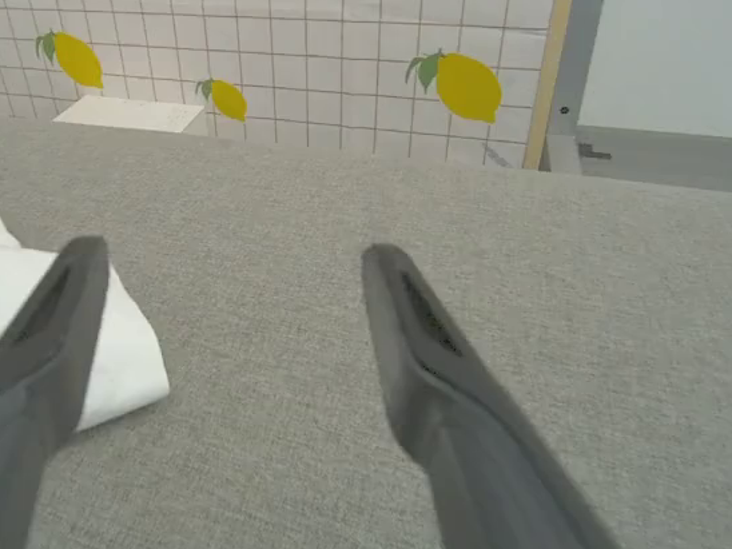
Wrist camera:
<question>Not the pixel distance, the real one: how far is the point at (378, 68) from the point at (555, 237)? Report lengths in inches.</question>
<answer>They're about 24.0 inches apart.</answer>
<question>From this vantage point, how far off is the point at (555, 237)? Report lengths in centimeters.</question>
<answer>Around 34.2 centimeters.</answer>
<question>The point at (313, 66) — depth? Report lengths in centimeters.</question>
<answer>Roughly 90.2 centimeters.</answer>
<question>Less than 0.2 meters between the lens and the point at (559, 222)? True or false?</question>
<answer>False</answer>
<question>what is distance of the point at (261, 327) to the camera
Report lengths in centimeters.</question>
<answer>The depth is 27.3 centimeters.</answer>
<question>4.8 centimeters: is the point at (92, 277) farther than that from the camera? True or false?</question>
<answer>True</answer>
